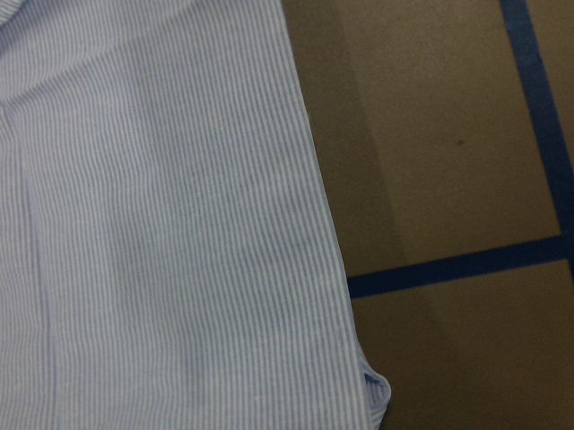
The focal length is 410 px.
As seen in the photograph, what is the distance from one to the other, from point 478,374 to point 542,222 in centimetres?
6.8

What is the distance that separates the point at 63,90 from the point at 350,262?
0.175 meters

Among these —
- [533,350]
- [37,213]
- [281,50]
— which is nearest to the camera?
[533,350]

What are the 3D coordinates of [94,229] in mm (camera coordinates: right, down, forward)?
(-99, 8, 212)

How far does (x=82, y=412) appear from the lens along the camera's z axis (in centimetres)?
21.1

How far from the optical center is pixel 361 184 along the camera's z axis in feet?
0.613

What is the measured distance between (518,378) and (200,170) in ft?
0.548

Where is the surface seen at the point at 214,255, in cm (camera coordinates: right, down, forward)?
(-3.5, 2.0, 19.8)

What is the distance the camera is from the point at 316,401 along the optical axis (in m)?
0.177

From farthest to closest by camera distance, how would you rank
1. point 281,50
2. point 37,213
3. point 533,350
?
point 37,213
point 281,50
point 533,350

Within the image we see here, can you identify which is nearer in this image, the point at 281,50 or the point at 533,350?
the point at 533,350

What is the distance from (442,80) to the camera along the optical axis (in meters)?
0.178

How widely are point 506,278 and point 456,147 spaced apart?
0.058m

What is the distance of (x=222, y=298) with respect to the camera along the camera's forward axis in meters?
0.196

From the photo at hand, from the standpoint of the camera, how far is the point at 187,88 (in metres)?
0.204

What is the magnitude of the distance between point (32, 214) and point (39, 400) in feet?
0.327

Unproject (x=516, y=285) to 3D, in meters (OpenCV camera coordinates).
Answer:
(0.094, 0.029, 0.170)

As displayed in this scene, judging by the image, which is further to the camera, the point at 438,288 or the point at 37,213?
the point at 37,213

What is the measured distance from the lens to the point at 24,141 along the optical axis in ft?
0.748

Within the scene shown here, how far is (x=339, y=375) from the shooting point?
17.6 cm

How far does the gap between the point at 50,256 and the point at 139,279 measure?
54mm

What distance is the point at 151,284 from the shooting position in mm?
206

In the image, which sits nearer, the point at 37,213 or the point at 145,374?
the point at 145,374
